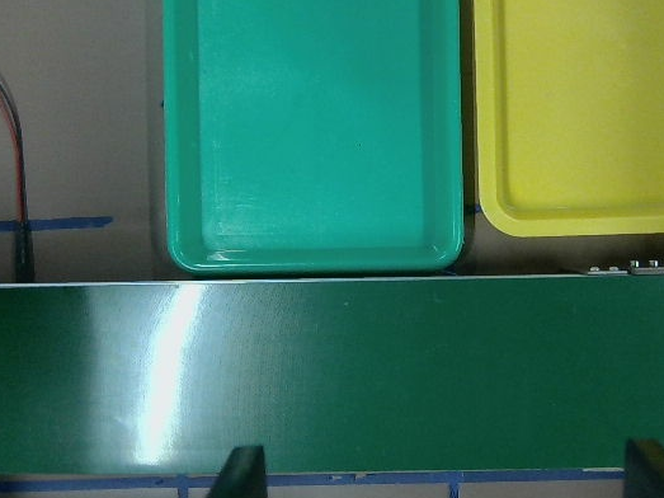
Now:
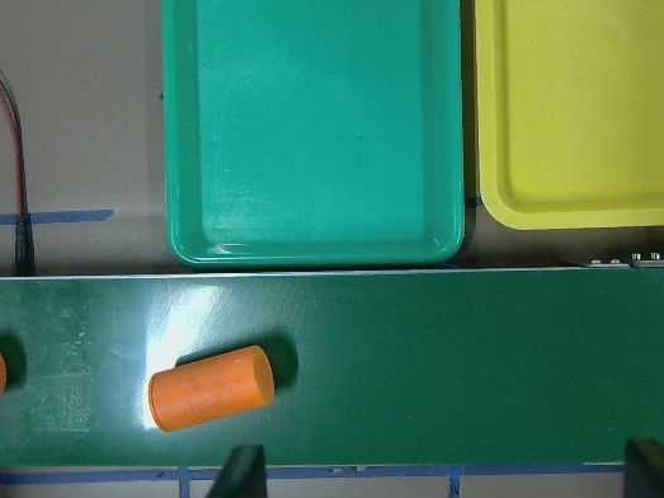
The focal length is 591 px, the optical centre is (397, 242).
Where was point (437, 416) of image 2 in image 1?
[436, 422]
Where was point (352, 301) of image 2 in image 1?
[351, 308]
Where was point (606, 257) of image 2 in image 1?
[604, 264]
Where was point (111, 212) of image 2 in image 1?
[110, 219]
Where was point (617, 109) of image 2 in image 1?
[615, 117]
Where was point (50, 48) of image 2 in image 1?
[51, 56]
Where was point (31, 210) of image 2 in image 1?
[31, 217]
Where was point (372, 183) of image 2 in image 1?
[372, 190]
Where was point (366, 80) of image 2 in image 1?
[365, 88]
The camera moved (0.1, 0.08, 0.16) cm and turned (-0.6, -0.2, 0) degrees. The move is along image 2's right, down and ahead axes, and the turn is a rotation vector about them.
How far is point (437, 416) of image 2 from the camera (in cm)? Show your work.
Match in image 1: (436, 422)
Lens distortion: small
With the camera's turn undone = (436, 422) rotated by (0.6, 0.2, 0) degrees = (438, 415)
Parallax in x = 438 - 437 = 1 px, too small to triangulate
Estimated depth ~ 45.7 cm
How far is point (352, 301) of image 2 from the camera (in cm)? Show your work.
Match in image 1: (351, 308)
Lens distortion: small
With the camera's turn undone = (351, 308) rotated by (0.6, 0.2, 0) degrees = (353, 302)
Parallax in x = 353 - 352 = 1 px, too small to triangulate
Estimated depth ~ 45.7 cm
